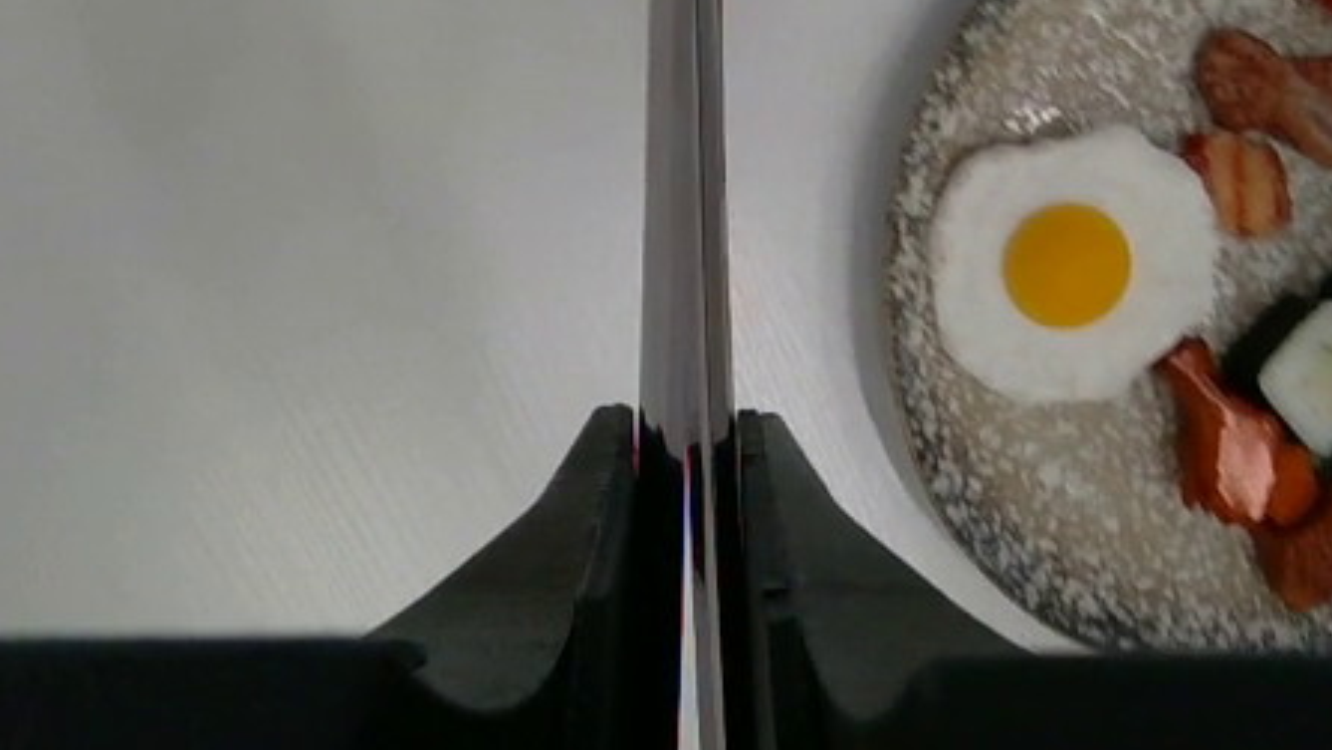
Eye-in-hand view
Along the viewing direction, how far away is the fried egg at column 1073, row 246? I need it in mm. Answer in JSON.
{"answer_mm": 360}

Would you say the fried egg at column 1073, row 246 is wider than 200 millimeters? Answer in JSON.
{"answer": false}

